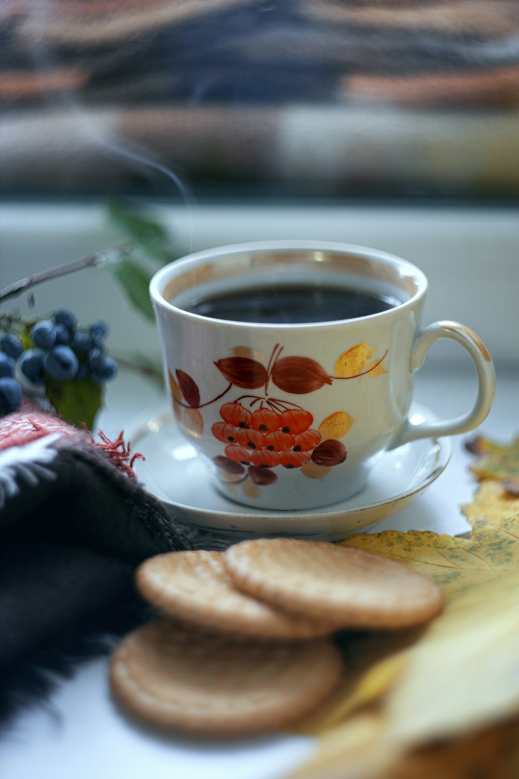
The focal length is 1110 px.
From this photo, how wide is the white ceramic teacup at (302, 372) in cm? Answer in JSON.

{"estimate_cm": 10.8}

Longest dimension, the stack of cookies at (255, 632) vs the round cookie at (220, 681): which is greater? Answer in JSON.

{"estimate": "stack of cookies"}

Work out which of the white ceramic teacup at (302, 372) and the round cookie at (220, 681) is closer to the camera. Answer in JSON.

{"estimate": "round cookie"}

